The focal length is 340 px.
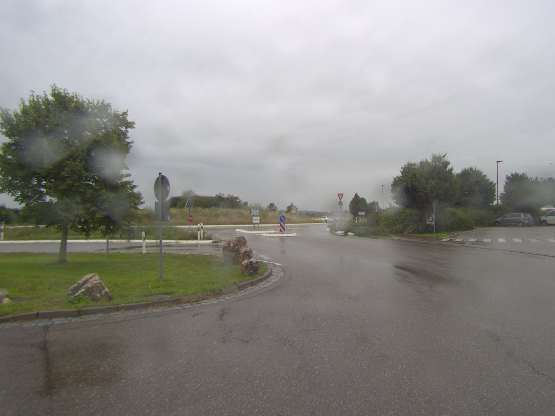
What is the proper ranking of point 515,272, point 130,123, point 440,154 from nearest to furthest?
point 515,272 < point 130,123 < point 440,154

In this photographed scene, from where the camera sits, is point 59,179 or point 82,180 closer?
point 59,179

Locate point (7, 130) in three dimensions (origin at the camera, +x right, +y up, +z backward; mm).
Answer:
(-7778, 2136, -10078)

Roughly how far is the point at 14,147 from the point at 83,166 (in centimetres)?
191

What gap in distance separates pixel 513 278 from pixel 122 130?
12.7 metres

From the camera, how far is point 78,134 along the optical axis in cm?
1213

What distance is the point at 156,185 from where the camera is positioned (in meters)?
8.05

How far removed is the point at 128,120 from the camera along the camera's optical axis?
1206 cm

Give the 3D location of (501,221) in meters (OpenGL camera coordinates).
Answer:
(26.50, -1.50, -39.79)

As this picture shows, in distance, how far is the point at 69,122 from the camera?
11432 mm

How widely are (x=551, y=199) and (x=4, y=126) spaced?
60.0 m

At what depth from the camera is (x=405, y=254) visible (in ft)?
41.7

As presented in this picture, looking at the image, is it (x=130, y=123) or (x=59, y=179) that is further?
(x=130, y=123)

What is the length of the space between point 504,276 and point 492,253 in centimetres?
610

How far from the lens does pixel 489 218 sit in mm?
42154

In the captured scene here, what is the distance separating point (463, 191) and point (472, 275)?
135 ft

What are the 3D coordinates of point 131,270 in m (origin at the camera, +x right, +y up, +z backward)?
(-4.04, -1.68, -9.60)

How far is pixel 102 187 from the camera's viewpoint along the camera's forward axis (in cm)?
1086

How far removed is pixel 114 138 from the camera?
1153 centimetres

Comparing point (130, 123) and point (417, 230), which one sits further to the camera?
point (417, 230)

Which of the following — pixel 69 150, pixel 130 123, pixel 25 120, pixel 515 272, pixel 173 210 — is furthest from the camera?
pixel 173 210

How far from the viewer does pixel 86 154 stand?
1134 centimetres

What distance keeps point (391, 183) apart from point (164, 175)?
100 feet
